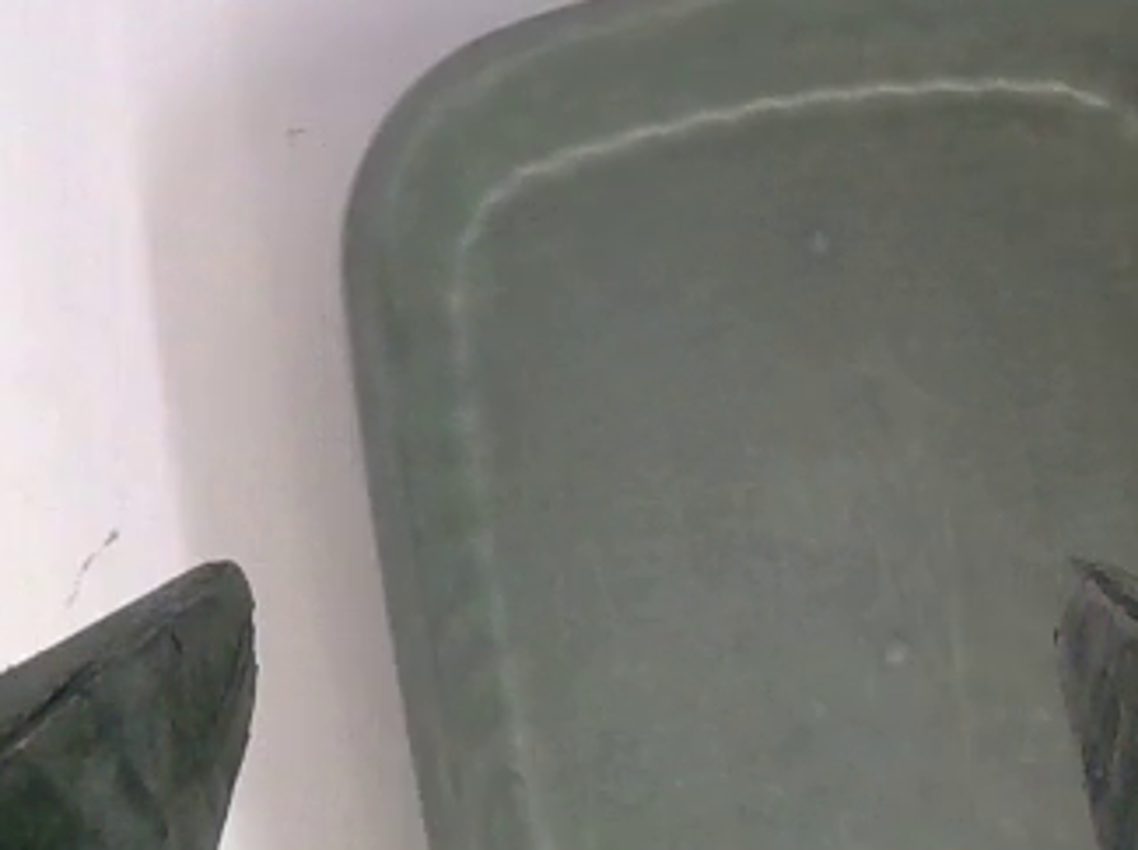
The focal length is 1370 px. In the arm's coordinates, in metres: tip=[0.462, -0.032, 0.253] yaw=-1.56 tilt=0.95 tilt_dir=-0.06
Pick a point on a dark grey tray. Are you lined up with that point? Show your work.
Dark grey tray: pixel (821, 295)
Going straight down, the gripper lands at: (584, 558)
Offset right in the image: about 0.067 m
Offset up in the image: about 0.074 m
Image right, in the arm's axes = (cos(yaw), sin(yaw)) = (cos(-1.56), sin(-1.56)) = (0.011, -1.000)
Image up, in the arm's axes = (-sin(yaw), cos(yaw)) = (1.000, 0.011)
Move = offset right * image right + offset up * image up = 0.067 * (0.011, -1.000) + 0.074 * (1.000, 0.011) = (0.075, -0.066) m
Target = tip + move = (0.462, -0.032) + (0.075, -0.066) = (0.537, -0.098) m
Distance to move = sqrt(0.075^2 + (-0.066)^2) = 0.100 m
Lined up (within 0.02 m)? 0.100 >= 0.02, so no
